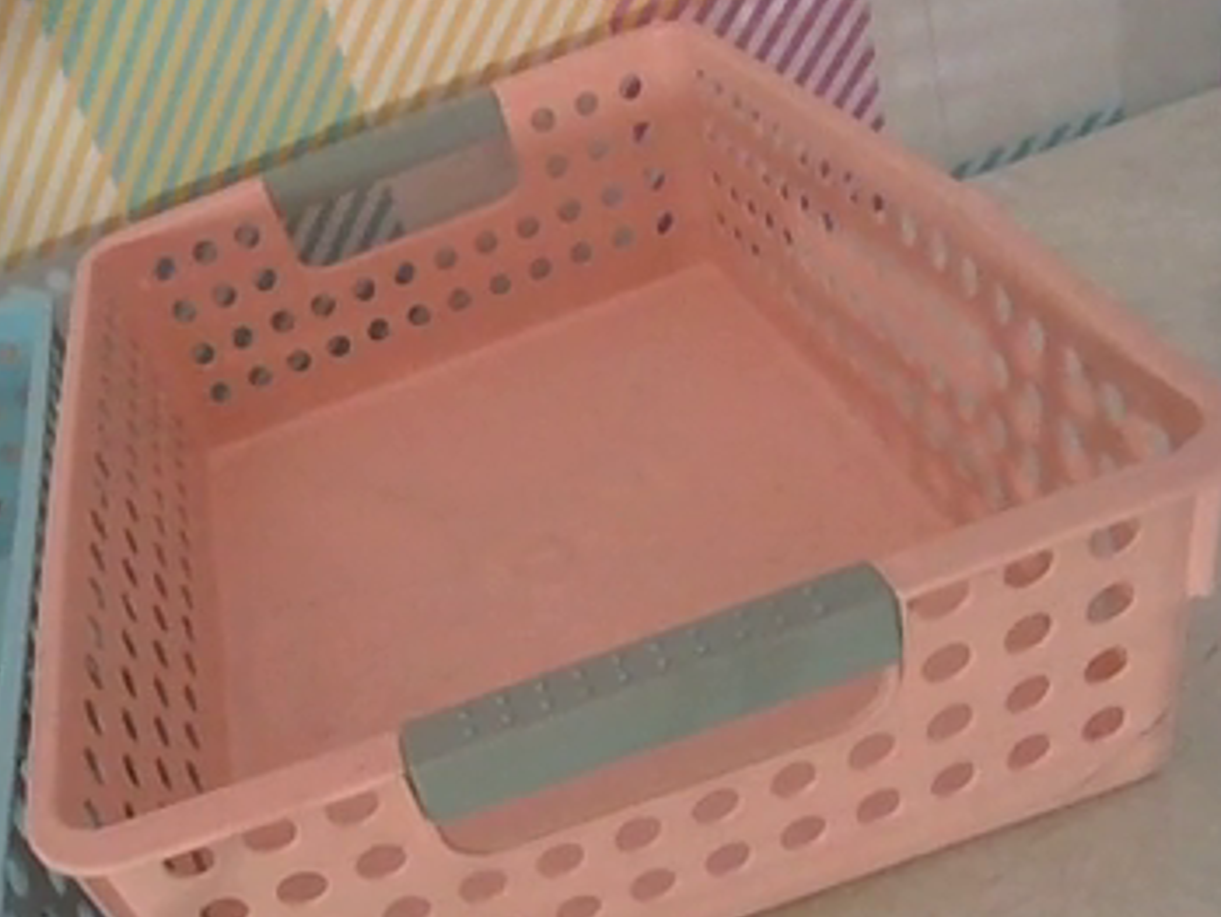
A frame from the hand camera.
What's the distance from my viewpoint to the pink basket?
~14.4 inches
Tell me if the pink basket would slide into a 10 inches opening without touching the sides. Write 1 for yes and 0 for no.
1
